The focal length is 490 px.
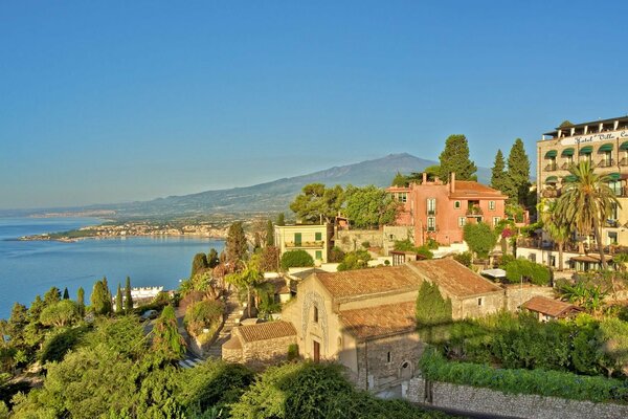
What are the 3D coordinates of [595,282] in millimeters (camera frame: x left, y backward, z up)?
(-14570, -25469, -3771)

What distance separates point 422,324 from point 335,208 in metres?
27.0

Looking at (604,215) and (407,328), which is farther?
(604,215)

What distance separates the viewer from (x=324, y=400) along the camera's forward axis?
43.8 ft

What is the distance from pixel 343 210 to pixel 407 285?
22.9 metres

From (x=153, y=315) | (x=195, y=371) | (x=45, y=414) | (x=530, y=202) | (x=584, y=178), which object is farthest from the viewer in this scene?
(x=530, y=202)

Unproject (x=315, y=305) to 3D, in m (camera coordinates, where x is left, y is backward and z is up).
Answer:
(-0.08, -24.06, -4.69)

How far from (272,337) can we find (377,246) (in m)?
19.8

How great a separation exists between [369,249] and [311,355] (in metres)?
19.2

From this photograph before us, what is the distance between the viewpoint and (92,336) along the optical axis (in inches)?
992

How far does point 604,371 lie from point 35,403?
67.5 ft

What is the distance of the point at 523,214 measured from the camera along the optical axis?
43938mm

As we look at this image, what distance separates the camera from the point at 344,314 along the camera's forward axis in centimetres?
2261

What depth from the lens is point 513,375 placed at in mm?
18016

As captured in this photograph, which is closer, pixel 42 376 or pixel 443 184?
pixel 42 376

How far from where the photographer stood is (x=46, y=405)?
611 inches

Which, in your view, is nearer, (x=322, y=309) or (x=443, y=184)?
(x=322, y=309)

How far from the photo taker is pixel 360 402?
1248 cm

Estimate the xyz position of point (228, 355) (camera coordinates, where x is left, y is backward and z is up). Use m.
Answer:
(4.09, -23.55, -7.00)

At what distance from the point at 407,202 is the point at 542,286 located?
1623 cm

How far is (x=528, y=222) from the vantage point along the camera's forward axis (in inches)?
1702

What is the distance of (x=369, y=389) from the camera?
21.1 metres

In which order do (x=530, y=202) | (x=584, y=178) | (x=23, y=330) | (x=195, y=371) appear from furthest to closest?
(x=530, y=202) → (x=23, y=330) → (x=584, y=178) → (x=195, y=371)
